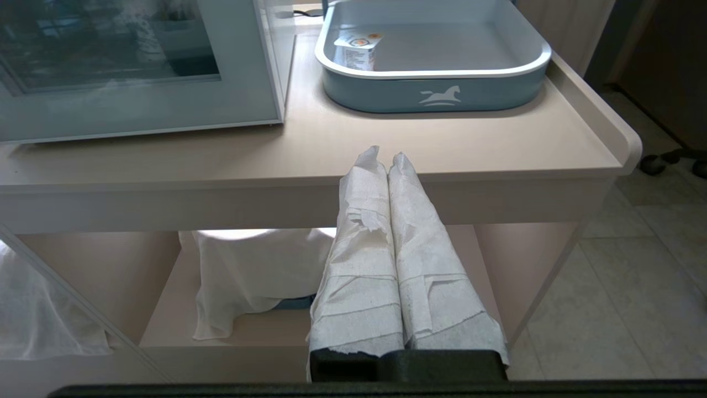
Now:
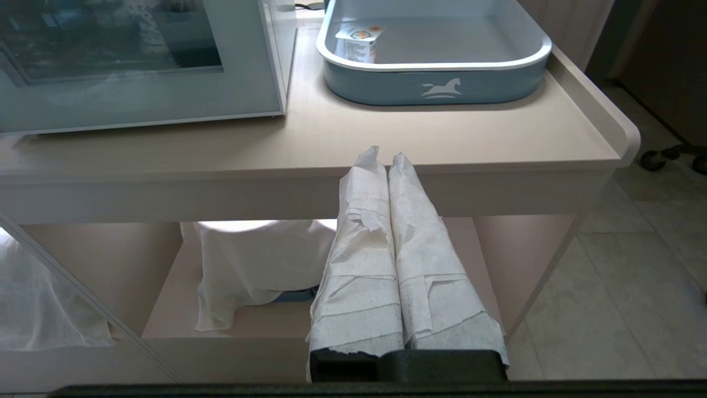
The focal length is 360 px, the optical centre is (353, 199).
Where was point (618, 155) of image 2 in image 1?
[620, 162]
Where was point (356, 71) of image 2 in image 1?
[355, 78]
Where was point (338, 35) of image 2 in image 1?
[336, 42]
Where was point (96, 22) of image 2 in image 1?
[93, 31]
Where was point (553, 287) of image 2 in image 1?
[554, 293]
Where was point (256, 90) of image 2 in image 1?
[254, 98]
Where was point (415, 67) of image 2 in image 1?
[414, 74]
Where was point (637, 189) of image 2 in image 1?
[638, 193]
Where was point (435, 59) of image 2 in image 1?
[434, 66]
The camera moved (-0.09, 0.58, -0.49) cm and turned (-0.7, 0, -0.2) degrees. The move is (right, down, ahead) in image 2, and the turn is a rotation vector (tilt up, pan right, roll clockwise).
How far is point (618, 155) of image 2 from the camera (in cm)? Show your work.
Match in image 1: (620, 162)
Lens distortion: small
With the camera's turn undone = (620, 162) rotated by (0.7, 0, 0.2) degrees = (620, 158)
Shift in y = 158 − 155 = 3 px, too small to triangulate
Depth ≈ 42.8 cm
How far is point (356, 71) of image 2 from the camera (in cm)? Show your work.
Match in image 1: (355, 78)
Lens distortion: small
With the camera's turn undone = (355, 78) rotated by (0.7, 0, 0.2) degrees = (355, 73)
Shift in y = 73 − 71 = 2 px, too small to triangulate
Depth ≈ 49.8 cm
